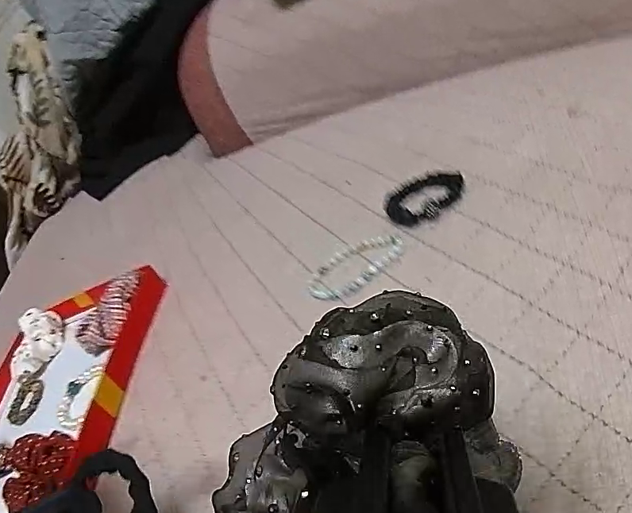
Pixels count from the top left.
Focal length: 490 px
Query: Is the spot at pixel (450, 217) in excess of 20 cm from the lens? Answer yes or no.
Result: yes
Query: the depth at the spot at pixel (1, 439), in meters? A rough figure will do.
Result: Roughly 0.43 m from the viewpoint.
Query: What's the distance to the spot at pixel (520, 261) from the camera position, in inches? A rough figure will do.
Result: It's about 11 in away.
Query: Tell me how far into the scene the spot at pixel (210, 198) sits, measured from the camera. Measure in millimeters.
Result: I'd say 571 mm.
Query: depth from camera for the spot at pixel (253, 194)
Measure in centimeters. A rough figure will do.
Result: Close to 51 cm.
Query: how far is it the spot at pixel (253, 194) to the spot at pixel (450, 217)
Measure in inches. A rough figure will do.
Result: Straight line: 10 in.
